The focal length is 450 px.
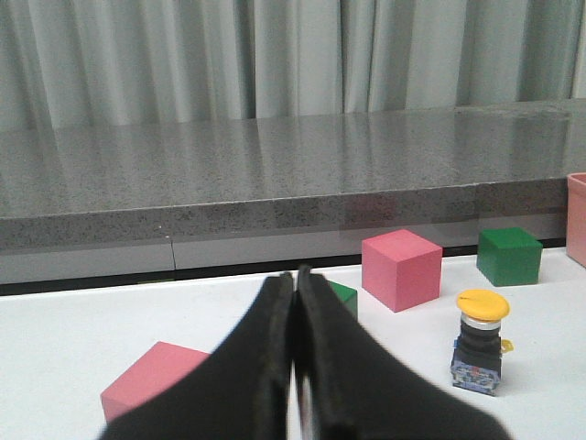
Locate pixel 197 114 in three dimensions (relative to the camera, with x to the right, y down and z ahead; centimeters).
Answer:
(-24.2, -21.4, 112.8)

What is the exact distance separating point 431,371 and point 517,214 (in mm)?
271

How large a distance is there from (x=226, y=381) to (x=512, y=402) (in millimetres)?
359

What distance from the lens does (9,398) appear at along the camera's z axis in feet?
1.242

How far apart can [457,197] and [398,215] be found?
73mm

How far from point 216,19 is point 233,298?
77.8 centimetres

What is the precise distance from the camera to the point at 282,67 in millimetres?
1117

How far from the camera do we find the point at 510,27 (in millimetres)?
1118

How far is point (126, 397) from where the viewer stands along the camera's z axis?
29.5 cm

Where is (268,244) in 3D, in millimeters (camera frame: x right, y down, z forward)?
(-31, 55, 554)

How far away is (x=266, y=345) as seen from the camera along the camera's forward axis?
0.267 feet

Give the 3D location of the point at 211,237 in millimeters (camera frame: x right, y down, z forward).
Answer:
(-99, 46, 542)

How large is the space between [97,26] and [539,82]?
3.631 feet

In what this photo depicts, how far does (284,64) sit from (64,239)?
74.6 centimetres

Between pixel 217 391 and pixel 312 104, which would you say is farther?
pixel 312 104

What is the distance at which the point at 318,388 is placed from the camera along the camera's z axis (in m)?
0.071

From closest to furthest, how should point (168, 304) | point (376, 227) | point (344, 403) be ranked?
point (344, 403), point (168, 304), point (376, 227)

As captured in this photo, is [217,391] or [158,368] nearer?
[217,391]

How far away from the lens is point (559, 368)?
1.254 ft

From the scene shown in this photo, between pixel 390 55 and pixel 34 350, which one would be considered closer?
pixel 34 350

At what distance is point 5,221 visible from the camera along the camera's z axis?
0.507 m

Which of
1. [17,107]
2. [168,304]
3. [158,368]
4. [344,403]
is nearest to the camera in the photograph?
[344,403]

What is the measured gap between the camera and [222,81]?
111.4 centimetres
